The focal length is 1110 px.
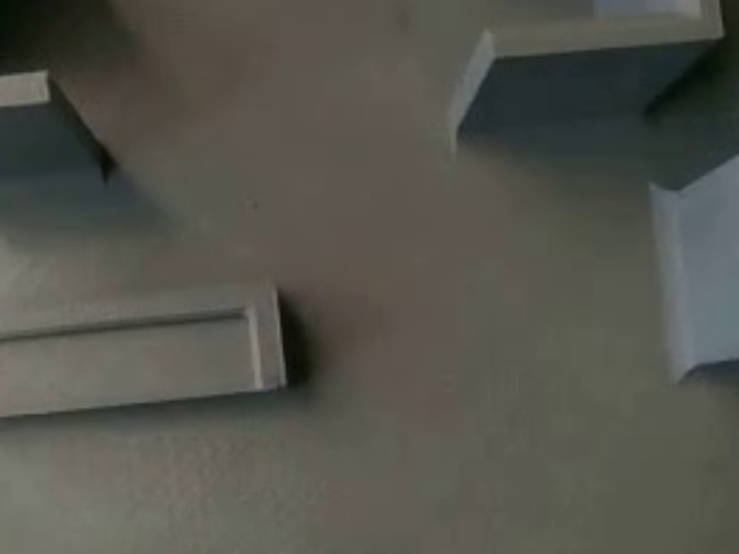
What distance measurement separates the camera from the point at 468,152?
7.67 inches

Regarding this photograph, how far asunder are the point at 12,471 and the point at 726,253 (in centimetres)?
12.1

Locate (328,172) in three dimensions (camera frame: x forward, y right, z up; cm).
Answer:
(19.3, -0.7, 1.8)

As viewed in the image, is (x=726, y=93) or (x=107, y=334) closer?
(x=107, y=334)

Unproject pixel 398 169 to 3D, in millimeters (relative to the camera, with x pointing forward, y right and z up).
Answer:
(194, 5, 18)

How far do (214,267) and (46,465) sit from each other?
4.4cm

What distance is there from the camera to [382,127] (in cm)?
19.4

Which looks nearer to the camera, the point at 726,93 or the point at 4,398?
the point at 4,398

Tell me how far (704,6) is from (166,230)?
0.298 feet

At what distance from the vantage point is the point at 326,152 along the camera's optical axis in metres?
0.19

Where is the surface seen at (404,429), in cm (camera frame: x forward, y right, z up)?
(18.8, 0.6, -2.6)

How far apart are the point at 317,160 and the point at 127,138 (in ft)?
0.11

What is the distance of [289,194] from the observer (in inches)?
7.56

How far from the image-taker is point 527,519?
0.19m

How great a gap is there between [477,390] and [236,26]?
75 mm

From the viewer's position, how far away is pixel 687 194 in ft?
0.62

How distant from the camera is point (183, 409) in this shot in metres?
0.19

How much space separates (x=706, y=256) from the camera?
7.17 inches

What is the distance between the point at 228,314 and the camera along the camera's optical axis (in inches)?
7.03

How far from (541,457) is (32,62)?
4.34 inches
